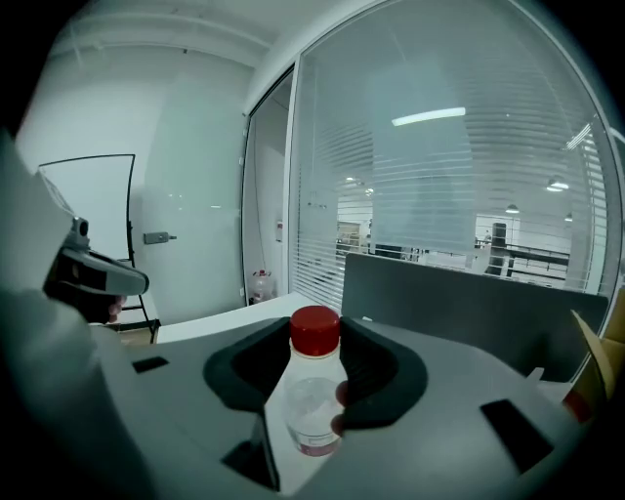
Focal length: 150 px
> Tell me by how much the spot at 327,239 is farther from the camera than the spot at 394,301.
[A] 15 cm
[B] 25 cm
[B] 25 cm
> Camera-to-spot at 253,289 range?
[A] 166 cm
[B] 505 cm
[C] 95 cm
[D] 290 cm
[A] 166 cm
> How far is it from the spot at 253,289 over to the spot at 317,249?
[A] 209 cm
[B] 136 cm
[B] 136 cm
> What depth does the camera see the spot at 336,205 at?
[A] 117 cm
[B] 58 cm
[B] 58 cm
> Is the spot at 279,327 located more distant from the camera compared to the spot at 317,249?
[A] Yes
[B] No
[B] No
